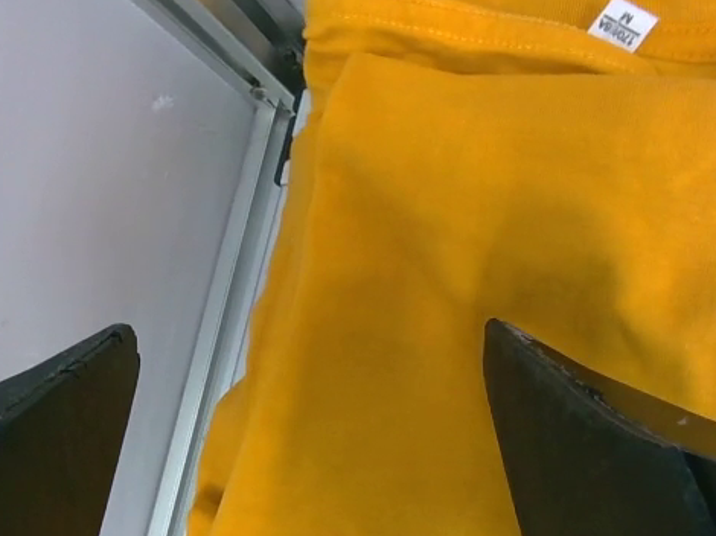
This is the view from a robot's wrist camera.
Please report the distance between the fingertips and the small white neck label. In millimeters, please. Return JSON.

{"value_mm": 129}

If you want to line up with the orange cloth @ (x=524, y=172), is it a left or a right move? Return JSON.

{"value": "right"}

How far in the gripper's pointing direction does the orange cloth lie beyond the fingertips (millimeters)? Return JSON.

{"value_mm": 45}

